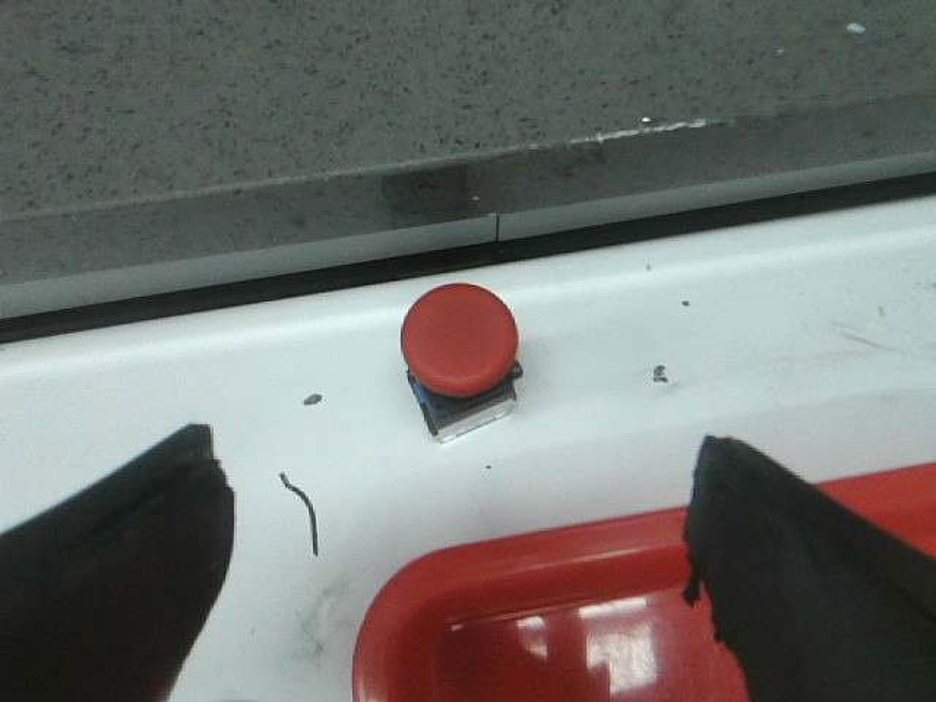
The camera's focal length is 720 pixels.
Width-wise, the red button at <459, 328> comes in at 3.7 cm.
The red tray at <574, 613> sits 26.0 cm from the camera.
